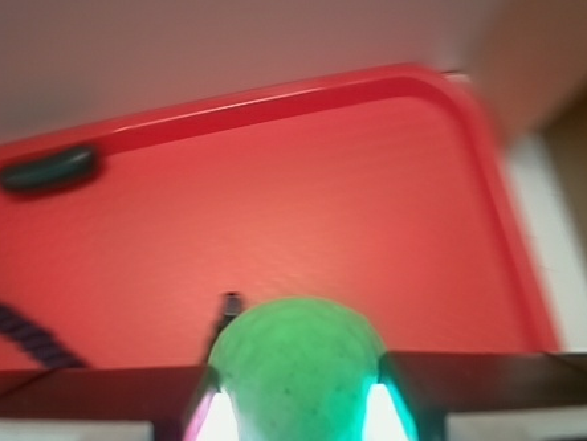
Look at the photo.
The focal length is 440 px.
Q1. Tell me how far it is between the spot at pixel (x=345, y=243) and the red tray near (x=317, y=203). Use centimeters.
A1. about 3.3 centimeters

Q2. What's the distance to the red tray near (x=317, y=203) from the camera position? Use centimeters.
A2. about 29.7 centimeters

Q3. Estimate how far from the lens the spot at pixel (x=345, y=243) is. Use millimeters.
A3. about 291 millimeters

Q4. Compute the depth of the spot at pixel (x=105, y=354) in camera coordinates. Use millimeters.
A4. about 271 millimeters

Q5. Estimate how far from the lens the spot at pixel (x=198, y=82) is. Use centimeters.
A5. about 29.0 centimeters

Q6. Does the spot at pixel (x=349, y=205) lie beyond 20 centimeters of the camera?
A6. yes

